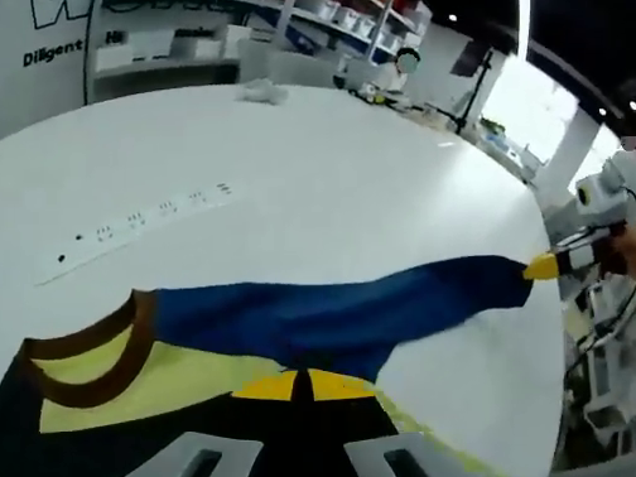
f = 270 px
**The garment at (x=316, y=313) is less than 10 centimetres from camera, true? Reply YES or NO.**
NO.

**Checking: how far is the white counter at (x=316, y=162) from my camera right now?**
About 48.5 centimetres.

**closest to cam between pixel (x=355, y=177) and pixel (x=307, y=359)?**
Pixel (x=307, y=359).

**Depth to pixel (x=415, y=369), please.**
About 22.7 centimetres.

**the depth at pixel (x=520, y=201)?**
About 89.6 centimetres.

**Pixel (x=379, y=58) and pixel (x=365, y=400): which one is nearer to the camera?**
Pixel (x=365, y=400).

